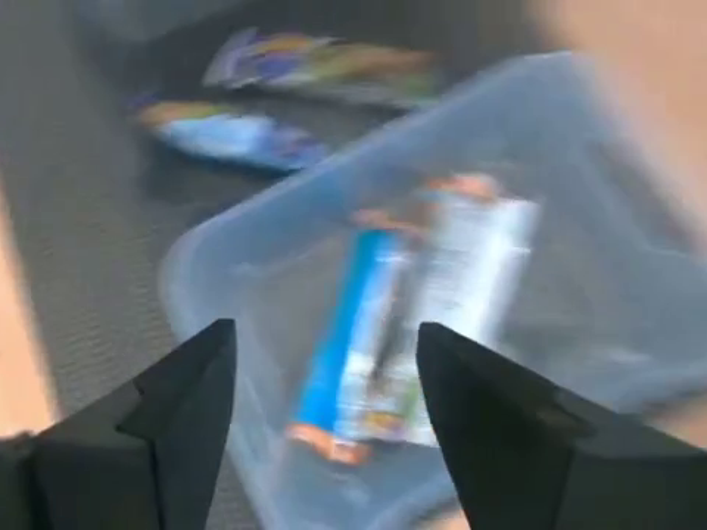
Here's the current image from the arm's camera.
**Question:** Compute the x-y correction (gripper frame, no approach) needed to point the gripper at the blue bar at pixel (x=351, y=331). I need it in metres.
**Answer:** right: 0.020 metres / down: 0.057 metres

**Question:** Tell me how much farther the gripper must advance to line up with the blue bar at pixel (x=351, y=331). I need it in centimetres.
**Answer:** 11.3 centimetres

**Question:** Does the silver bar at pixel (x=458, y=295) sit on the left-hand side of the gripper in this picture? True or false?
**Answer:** false

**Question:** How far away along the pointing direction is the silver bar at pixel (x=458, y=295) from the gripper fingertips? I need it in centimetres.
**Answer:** 11.9 centimetres

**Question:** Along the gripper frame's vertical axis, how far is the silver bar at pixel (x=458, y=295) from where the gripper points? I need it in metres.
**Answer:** down: 0.040 metres

